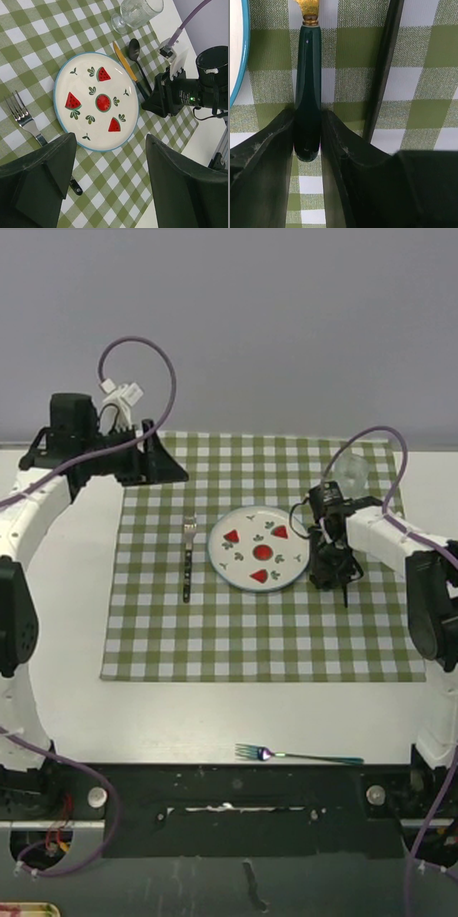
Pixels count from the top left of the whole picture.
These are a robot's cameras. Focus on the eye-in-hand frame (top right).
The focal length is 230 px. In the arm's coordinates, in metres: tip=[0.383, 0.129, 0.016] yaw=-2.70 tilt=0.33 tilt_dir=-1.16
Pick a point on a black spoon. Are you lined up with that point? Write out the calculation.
Black spoon: pixel (390, 41)
Going straight down, the gripper lands at: (306, 114)
Error right in the picture ≈ 0.044 m
Error up in the picture ≈ 0.052 m
Picture right, in the arm's axes = (cos(yaw), sin(yaw)) = (cos(-2.70), sin(-2.70)) = (-0.904, -0.427)
Picture up, in the arm's axes = (-sin(yaw), cos(yaw)) = (0.427, -0.904)
Move = error right × picture right + error up × picture up = 0.044 × (-0.904, -0.427) + 0.052 × (0.427, -0.904) = (-0.018, -0.066) m
New position = tip + move = (0.383, 0.129) + (-0.018, -0.066) = (0.365, 0.063) m
Distance to move = √((-0.018)² + (-0.066)²) = 0.068 m
Lined up (within 0.02 m)? 0.068 ≥ 0.02, so no
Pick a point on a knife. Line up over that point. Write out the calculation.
Knife: pixel (308, 82)
Going straight down, the gripper lands at: (306, 114)
Error right in the picture ≈ 0.001 m
Error up in the picture ≈ 0.035 m
Picture right, in the arm's axes = (cos(yaw), sin(yaw)) = (cos(-2.70), sin(-2.70)) = (-0.904, -0.427)
Picture up, in the arm's axes = (-sin(yaw), cos(yaw)) = (0.427, -0.904)
Move = error right × picture right + error up × picture up = 0.001 × (-0.904, -0.427) + 0.035 × (0.427, -0.904) = (0.014, -0.032) m
New position = tip + move = (0.383, 0.129) + (0.014, -0.032) = (0.397, 0.097) m
Distance to move = √(0.014² + (-0.032)²) = 0.035 m
Lined up already (within 0.02 m)? 0.035 ≥ 0.02, so no
